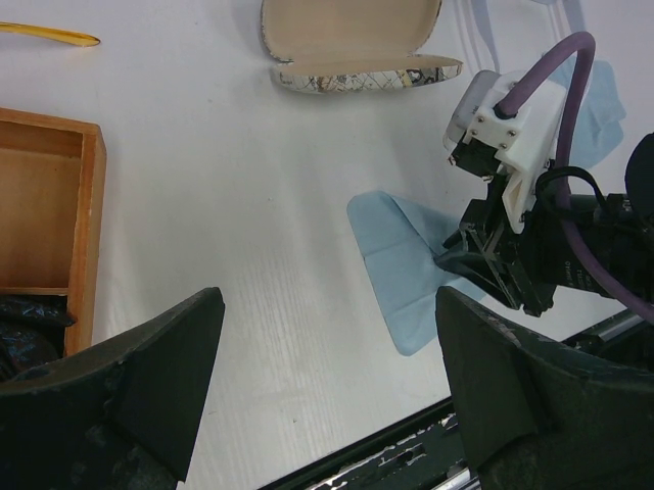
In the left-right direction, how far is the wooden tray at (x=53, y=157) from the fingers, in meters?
left 0.162 m
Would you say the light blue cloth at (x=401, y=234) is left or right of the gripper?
right
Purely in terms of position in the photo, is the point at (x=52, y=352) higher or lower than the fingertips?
lower
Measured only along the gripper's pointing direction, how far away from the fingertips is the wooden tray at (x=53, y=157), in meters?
0.109 m
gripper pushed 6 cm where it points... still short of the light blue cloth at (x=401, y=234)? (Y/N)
Y
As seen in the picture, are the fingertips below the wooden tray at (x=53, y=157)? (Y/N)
Y
